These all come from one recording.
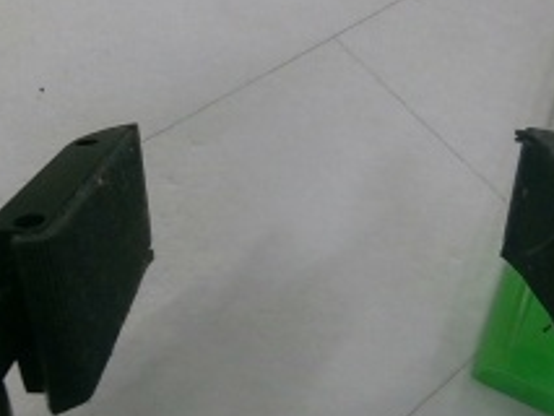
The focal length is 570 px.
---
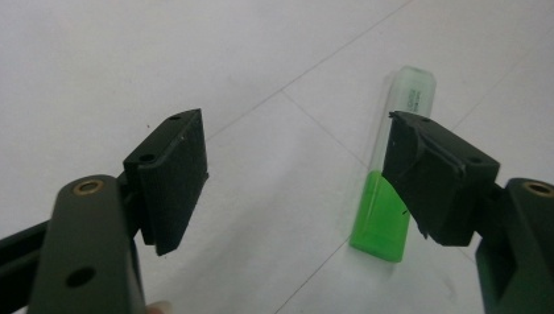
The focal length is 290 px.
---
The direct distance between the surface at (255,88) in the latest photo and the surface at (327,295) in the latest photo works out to thirteen centimetres.
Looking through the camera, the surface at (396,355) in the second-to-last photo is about twelve centimetres away.
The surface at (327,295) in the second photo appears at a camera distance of thirteen centimetres.
